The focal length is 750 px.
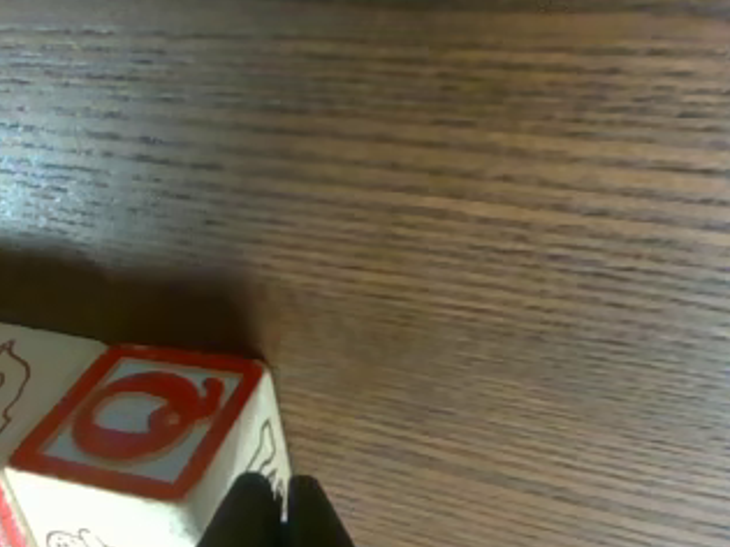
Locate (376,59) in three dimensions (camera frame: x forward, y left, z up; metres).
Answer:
(0.086, -0.001, 0.025)

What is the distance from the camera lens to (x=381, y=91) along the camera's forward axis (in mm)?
89

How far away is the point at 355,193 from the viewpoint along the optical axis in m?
0.097

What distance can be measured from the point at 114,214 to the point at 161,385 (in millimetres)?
27

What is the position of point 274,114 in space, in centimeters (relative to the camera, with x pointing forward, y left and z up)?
(9.4, 1.2, 2.0)

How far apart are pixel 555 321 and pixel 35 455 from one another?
7.2 centimetres

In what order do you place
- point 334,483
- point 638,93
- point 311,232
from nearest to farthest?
point 638,93 < point 311,232 < point 334,483

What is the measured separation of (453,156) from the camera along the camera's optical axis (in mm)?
91

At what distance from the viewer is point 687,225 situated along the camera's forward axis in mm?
88

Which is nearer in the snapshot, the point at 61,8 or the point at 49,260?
the point at 61,8

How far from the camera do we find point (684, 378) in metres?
0.099

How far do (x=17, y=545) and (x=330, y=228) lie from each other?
0.068 metres

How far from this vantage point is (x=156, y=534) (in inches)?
3.86

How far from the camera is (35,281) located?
0.402 ft

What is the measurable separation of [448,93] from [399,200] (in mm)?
15

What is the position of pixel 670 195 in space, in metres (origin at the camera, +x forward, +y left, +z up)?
(0.086, -0.033, 0.009)

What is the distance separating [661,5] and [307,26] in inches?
1.47

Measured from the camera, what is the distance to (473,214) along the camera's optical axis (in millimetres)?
94

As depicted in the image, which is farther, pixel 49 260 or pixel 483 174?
pixel 49 260

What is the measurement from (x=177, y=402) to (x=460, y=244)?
47mm

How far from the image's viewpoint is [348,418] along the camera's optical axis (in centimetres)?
11.9

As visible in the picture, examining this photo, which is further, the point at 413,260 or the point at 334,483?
the point at 334,483

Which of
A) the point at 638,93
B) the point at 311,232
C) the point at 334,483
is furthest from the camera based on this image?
the point at 334,483
